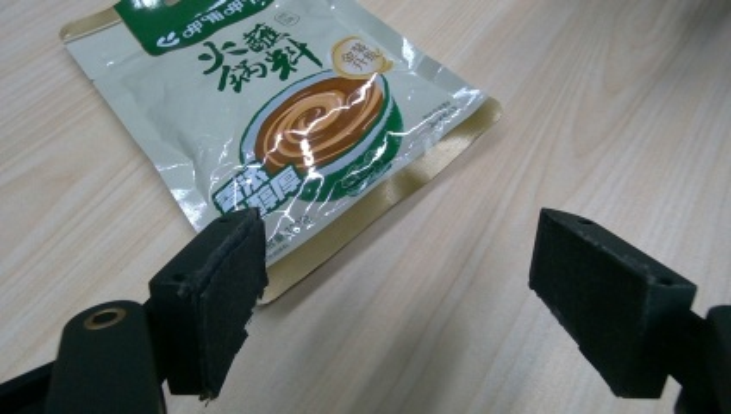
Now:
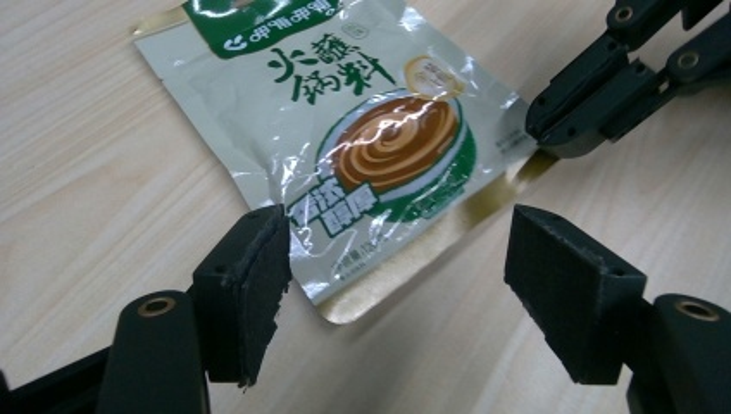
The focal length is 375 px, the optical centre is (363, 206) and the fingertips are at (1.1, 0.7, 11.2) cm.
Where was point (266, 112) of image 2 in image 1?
[193, 104]
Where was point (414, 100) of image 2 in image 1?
[339, 81]
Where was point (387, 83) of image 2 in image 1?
[313, 66]
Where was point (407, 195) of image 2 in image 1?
[332, 174]
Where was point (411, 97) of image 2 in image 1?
[336, 78]
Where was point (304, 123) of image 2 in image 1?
[229, 111]
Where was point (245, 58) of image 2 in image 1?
[176, 53]
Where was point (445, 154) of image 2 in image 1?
[370, 131]
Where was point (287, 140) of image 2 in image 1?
[212, 129]
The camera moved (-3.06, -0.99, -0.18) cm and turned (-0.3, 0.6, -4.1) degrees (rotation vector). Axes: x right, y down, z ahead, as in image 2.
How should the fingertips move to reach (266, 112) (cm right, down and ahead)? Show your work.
Match in image 1: (193, 104)
Lens distortion: small
With the camera's turn undone = (193, 104) rotated by (0.3, -0.6, 4.1) degrees = (196, 89)
Disparity in x = 196 - 266 = -70 px
Pixels from centre = 196 - 363 = -167 px
Depth = (focal length * move right - pixels from centre * move ahead) / disparity = (375 * (-3.06) - (-167) * (-0.18)) / (-70) = (-1147.5 - 30.06) / (-70) = -1177.56 / (-70) = 16.8 cm
Right of the camera = (x - centre x) * depth / focal length = (266 - 363) * 16.8 / 375 = -4.3 cm
Down from the camera = (y - centre y) * depth / focal length = (112 - 206) * 16.8 / 375 = -4.2 cm
Offset = (right, down, depth) - fingertips = (-4.3, -4.2, 16.8) - (1.1, 0.7, 11.2) = (-5.4, -4.9, 5.6) cm
Between the fingers? no
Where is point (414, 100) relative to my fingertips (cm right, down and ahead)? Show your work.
Match in image 1: (339, 81)
Lens distortion: small
With the camera's turn undone = (339, 81) rotated by (0.3, -0.6, 4.1) degrees = (344, 77)
Disparity in x = 344 - 414 = -70 px
Pixels from centre = 344 - 363 = -19 px
Depth = (focal length * move right - pixels from centre * move ahead) / disparity = (375 * (-3.06) - (-19) * (-0.18)) / (-70) = (-1147.5 - 3.42) / (-70) = -1150.92 / (-70) = 16.4 cm
Right of the camera = (x - centre x) * depth / focal length = (414 - 363) * 16.4 / 375 = 2.2 cm
Down from the camera = (y - centre y) * depth / focal length = (100 - 206) * 16.4 / 375 = -4.6 cm
Offset = (right, down, depth) - fingertips = (2.2, -4.6, 16.4) - (1.1, 0.7, 11.2) = (1.1, -5.3, 5.2) cm
Between the fingers? no
